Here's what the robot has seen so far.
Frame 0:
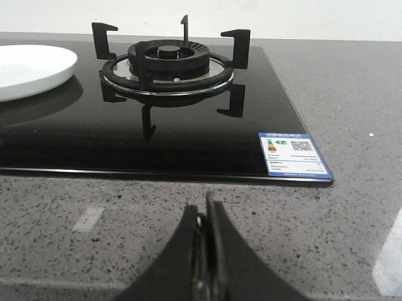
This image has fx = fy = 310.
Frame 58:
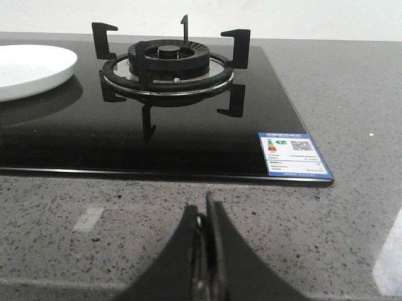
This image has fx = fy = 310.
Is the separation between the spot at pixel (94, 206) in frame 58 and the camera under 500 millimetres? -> yep
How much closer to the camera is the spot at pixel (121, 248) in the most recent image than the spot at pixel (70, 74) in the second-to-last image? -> 203 millimetres
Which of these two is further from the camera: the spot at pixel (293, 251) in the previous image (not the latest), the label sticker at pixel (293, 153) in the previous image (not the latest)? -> the label sticker at pixel (293, 153) in the previous image (not the latest)
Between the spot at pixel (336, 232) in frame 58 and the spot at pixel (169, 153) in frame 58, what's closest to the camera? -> the spot at pixel (336, 232) in frame 58
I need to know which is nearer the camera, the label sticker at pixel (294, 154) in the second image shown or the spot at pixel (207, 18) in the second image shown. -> the label sticker at pixel (294, 154) in the second image shown
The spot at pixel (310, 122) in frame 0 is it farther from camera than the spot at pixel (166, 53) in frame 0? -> nope
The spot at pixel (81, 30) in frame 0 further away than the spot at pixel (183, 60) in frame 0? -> yep
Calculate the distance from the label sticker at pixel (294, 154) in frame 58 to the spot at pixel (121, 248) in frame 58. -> approx. 154 millimetres
